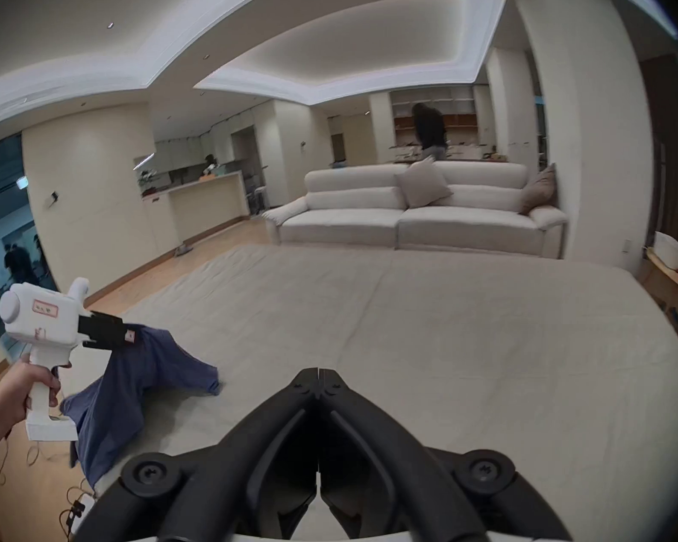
Prompt: how far is it point (x=246, y=89) to point (x=202, y=118)
A. 1.49 m
B. 0.94 m
C. 0.59 m
Response: A.

Prompt: depth check: point (x=175, y=80) beyond point (x=202, y=118)?
A. Yes
B. No
Response: B.

Prompt: How far away from the viewer does point (x=368, y=314) sit?
A. 0.23 m
B. 0.37 m
C. 0.61 m
D. 0.99 m
Response: C.

Prompt: How far is point (x=368, y=314) to point (x=510, y=180)?
A. 1.46 m
B. 3.05 m
C. 2.11 m
D. 1.01 m
Response: C.

Prompt: How far is point (x=256, y=188) from me, looking through this camera?
A. 5.16 m
B. 3.12 m
Response: A.

